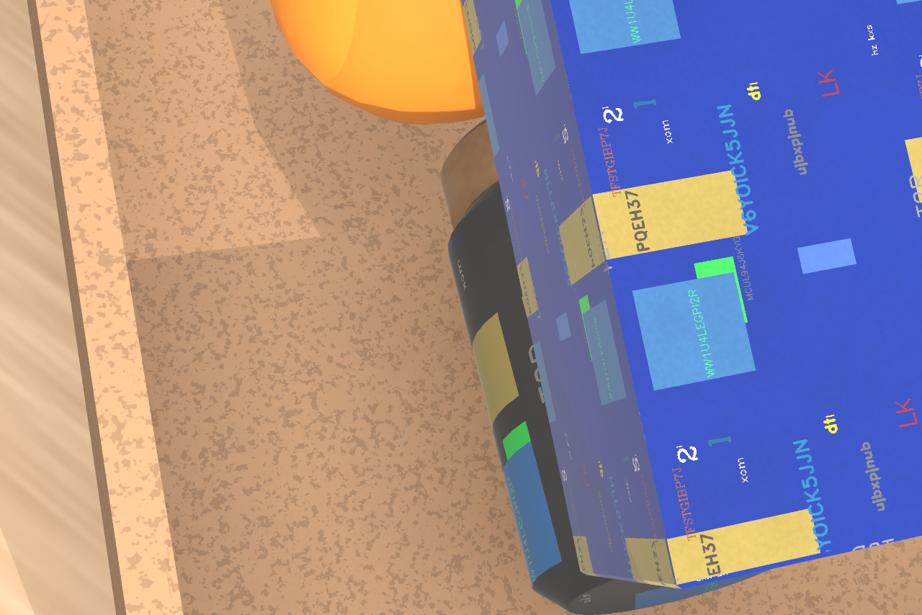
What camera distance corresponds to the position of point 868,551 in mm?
356

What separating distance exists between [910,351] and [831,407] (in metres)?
0.015

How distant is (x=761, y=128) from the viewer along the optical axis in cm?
22.4

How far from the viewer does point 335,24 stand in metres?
0.301

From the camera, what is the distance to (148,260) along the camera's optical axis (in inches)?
13.89

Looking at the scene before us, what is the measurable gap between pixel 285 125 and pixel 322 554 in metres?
0.110

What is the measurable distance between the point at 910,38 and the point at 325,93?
184 mm

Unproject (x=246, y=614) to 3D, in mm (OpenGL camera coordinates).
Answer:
(-46, -66, -323)

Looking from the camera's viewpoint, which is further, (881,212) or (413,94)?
(413,94)

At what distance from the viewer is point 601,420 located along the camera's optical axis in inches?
9.37

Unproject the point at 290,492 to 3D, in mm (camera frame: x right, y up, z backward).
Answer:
(-38, -42, -336)

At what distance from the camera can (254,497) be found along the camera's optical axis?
1.095 ft

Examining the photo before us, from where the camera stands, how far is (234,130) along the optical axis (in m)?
0.371

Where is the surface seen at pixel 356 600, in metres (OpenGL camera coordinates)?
(-0.023, -0.064, -0.329)

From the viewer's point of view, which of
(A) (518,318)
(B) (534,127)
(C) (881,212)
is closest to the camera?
(C) (881,212)

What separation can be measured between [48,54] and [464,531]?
15.2cm

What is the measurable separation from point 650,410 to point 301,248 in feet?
0.534

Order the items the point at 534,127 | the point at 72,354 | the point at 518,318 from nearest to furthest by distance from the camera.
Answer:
1. the point at 534,127
2. the point at 518,318
3. the point at 72,354

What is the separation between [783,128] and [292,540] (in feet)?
0.517

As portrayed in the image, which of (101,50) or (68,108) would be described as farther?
(101,50)

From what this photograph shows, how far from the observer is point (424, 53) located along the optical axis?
30.0cm

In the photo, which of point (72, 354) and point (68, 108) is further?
point (72, 354)

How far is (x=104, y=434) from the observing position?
0.213 metres
